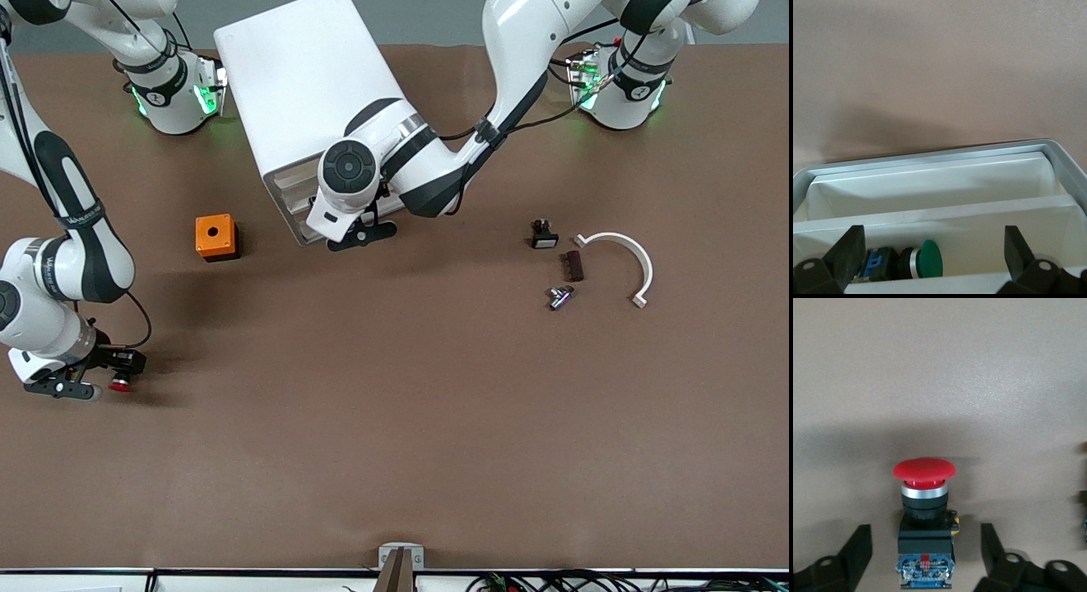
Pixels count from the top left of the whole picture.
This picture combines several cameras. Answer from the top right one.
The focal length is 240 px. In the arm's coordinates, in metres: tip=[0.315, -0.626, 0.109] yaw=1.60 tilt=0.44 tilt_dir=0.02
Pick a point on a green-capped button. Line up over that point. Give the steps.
Green-capped button: pixel (907, 261)
Where the gripper would land: (935, 239)
Gap right in the picture ~ -0.026 m
Gap up in the picture ~ -0.044 m
Picture right, in the arm's axes = (cos(yaw), sin(yaw)) = (cos(1.60), sin(1.60)) = (-0.029, 1.000)
Picture up, in the arm's axes = (-sin(yaw), cos(yaw)) = (-1.000, -0.029)
Move = gap right * picture right + gap up * picture up = -0.026 * (-0.029, 1.000) + (-0.044) * (-1.000, -0.029) = (0.045, -0.025) m
Target = tip + move = (0.315, -0.626) + (0.045, -0.025) = (0.360, -0.651) m
Distance to move = sqrt(0.045**2 + (-0.025)**2) = 0.051 m
Already lined up (within 0.02 m)? 0.051 >= 0.02, so no
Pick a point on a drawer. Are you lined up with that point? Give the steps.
Drawer: pixel (935, 187)
Where the gripper would land: (935, 239)
Gap right in the picture ~ -0.006 m
Gap up in the picture ~ -0.034 m, ignoring height (the point only appears above the landing spot because of the viewpoint)
Picture right, in the arm's axes = (cos(yaw), sin(yaw)) = (cos(1.60), sin(1.60)) = (-0.029, 1.000)
Picture up, in the arm's axes = (-sin(yaw), cos(yaw)) = (-1.000, -0.029)
Move = gap right * picture right + gap up * picture up = -0.006 * (-0.029, 1.000) + (-0.034) * (-1.000, -0.029) = (0.034, -0.005) m
Target = tip + move = (0.315, -0.626) + (0.034, -0.005) = (0.349, -0.631) m
Distance to move = sqrt(0.034**2 + (-0.005)**2) = 0.034 m
Lined up (within 0.02 m)? 0.034 >= 0.02, so no
